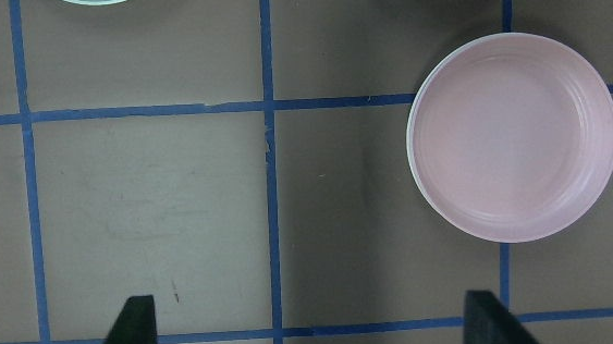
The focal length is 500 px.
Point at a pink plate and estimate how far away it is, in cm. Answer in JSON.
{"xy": [510, 126], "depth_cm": 50.6}
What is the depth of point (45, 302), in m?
0.518
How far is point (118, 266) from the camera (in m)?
0.516
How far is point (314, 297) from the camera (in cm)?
52.6
